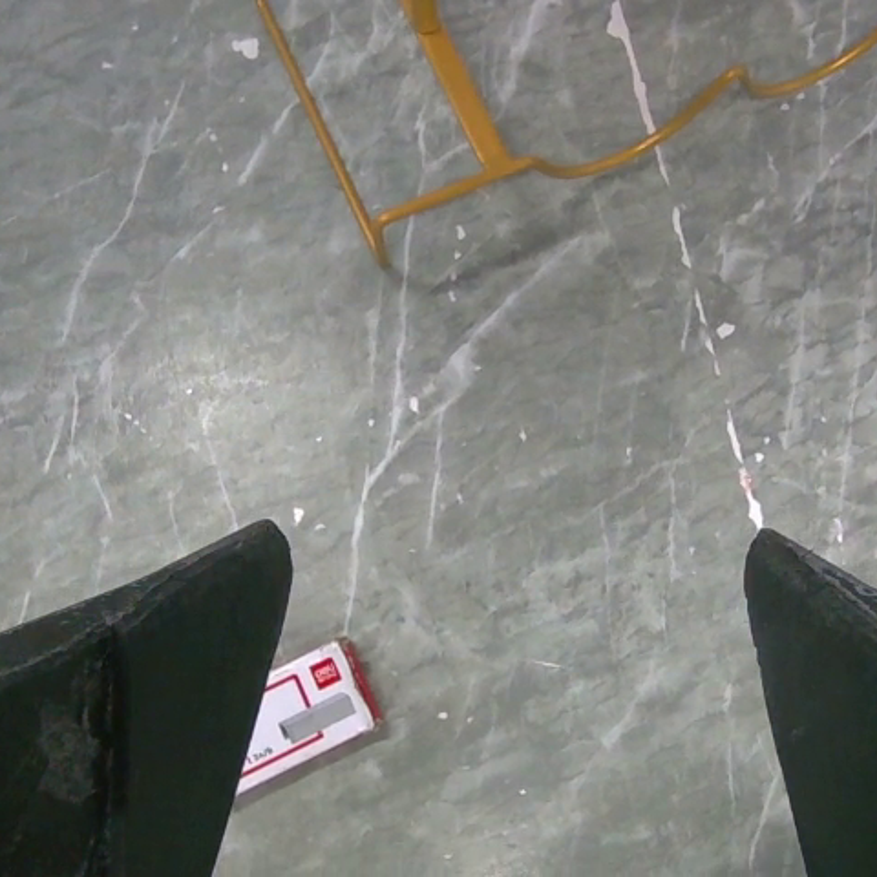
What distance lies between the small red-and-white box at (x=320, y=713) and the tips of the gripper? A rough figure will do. 0.19 m
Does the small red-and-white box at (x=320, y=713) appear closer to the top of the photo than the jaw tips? no
